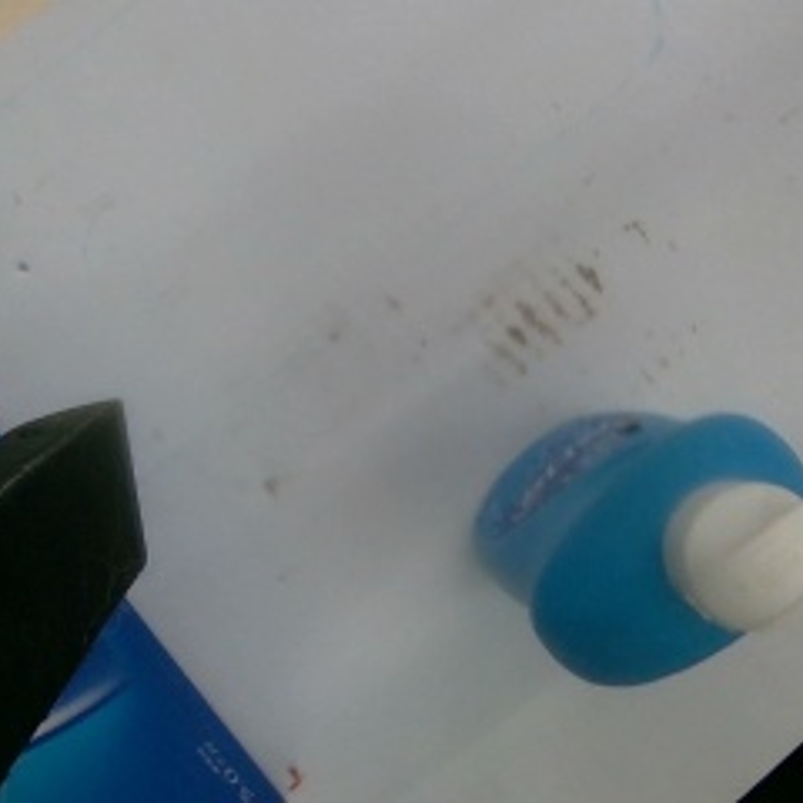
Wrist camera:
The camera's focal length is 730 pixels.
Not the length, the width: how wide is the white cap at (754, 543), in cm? Approx. 3.2 centimetres.
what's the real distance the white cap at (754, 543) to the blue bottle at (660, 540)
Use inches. Approx. 1.0 inches.
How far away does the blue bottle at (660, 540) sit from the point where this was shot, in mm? Approx. 172 millimetres.
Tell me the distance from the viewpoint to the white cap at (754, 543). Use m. Approx. 0.152 metres.
